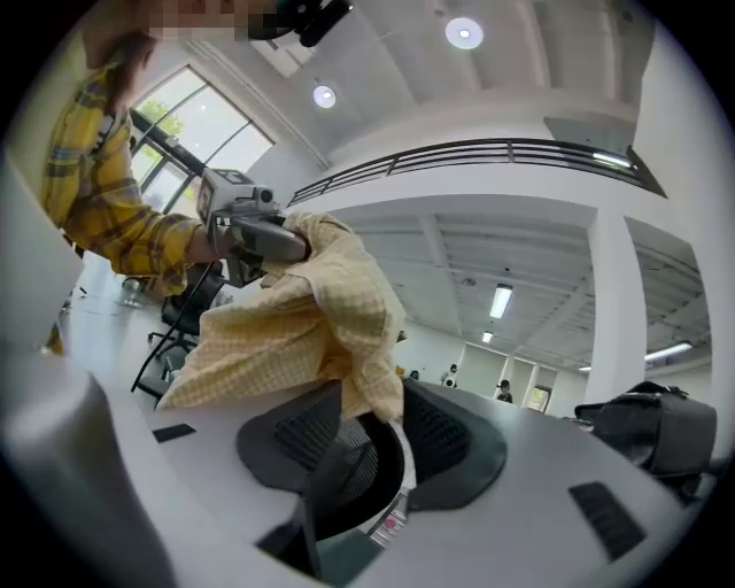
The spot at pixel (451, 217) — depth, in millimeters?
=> about 1694 mm
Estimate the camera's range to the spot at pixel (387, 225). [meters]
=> about 2.362 m
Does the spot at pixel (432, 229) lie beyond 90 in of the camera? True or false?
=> false
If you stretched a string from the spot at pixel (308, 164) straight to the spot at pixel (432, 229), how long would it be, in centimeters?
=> about 428.3 cm
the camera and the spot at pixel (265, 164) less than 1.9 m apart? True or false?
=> false
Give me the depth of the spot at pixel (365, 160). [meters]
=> about 2.985 m
